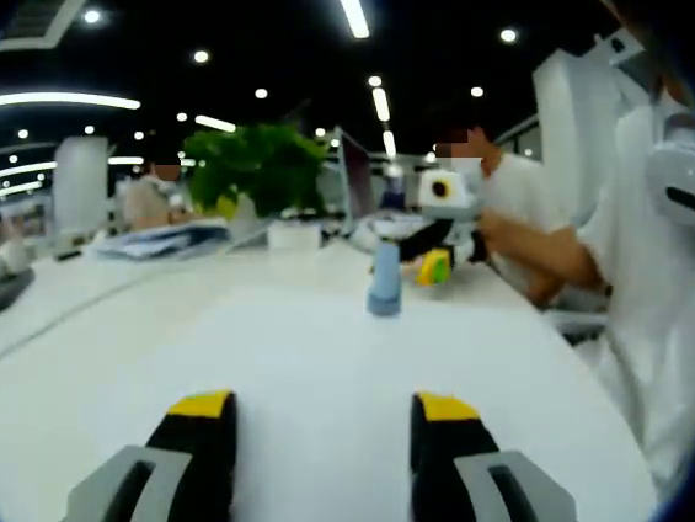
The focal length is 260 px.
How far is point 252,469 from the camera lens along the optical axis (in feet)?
0.242

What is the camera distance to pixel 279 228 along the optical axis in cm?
46.4

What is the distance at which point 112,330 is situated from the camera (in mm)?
152

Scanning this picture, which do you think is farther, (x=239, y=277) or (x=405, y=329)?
(x=239, y=277)

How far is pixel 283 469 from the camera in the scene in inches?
3.02

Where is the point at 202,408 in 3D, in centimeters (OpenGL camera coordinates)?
(-5.5, -5.6, -7.8)

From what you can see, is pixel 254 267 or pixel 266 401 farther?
pixel 254 267

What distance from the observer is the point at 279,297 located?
10.08 inches

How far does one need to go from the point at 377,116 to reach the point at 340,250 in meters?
5.124

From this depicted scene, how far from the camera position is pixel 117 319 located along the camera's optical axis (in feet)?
0.565

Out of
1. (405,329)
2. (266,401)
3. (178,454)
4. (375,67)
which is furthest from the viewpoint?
(375,67)

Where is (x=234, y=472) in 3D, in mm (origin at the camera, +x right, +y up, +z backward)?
(-43, -82, -70)

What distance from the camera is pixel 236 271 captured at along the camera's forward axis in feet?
1.118

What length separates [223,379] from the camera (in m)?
0.127

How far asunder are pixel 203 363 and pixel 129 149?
5.891 metres

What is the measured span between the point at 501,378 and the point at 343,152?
0.541 m

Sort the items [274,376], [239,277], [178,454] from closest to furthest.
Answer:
[178,454], [274,376], [239,277]

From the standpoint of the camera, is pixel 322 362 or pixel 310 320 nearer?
pixel 322 362

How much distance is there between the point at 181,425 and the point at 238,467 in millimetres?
31

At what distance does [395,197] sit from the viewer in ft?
19.144

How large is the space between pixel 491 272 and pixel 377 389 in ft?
1.114

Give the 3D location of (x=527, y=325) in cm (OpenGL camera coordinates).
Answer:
(17.0, -5.8, -20.0)

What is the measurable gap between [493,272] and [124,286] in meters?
0.550
